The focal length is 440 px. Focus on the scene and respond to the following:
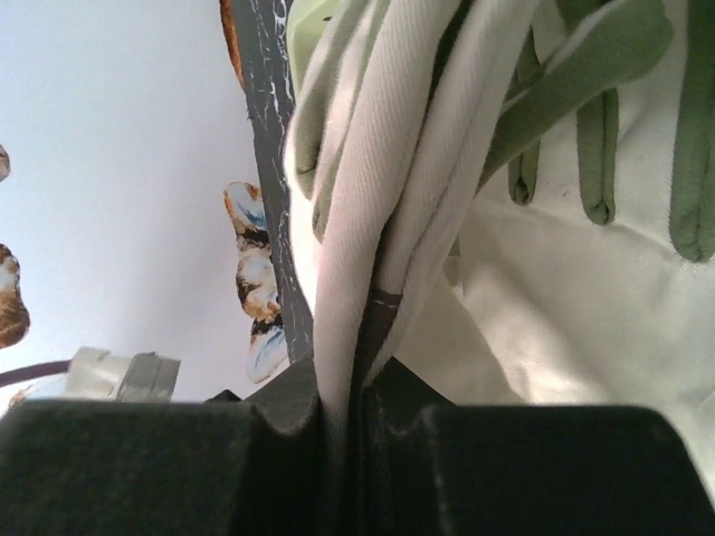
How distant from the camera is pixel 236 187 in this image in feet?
1.904

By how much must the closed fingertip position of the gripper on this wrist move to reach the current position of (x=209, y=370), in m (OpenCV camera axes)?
(-0.206, 0.117, 0.462)

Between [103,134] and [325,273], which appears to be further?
[103,134]

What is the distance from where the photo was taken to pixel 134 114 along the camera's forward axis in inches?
19.60

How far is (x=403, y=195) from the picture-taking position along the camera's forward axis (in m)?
0.081

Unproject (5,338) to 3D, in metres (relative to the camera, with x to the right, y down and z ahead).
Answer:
(-0.386, 0.072, 0.473)

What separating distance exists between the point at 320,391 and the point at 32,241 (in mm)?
520

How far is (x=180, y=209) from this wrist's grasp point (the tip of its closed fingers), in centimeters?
46.5

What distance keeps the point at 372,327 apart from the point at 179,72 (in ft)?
1.766

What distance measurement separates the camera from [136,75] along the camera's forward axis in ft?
1.610

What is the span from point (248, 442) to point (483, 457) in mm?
17

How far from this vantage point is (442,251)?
0.087 metres

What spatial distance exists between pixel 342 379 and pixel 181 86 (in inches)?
21.07

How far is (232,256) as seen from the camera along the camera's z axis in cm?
59.8

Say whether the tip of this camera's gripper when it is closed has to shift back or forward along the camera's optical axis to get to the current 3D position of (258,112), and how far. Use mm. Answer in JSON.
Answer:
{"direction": "forward", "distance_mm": 336}

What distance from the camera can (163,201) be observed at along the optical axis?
534mm

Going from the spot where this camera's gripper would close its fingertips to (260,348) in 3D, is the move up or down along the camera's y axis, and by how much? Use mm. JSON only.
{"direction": "down", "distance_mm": 93}

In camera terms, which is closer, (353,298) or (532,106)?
(353,298)

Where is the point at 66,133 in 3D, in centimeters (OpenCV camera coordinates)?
(-31.4, -15.0, 46.6)

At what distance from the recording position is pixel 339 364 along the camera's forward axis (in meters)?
0.087

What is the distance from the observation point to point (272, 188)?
19.81 inches

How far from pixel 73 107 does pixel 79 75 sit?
0.035m

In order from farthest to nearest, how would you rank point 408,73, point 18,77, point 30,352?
1. point 30,352
2. point 18,77
3. point 408,73

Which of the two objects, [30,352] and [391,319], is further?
[30,352]

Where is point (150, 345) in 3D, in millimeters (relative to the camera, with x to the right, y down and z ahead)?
(-268, 94, 561)

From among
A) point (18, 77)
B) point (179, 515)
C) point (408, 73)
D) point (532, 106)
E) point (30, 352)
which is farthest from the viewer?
point (30, 352)

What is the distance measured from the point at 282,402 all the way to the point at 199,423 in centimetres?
4.7
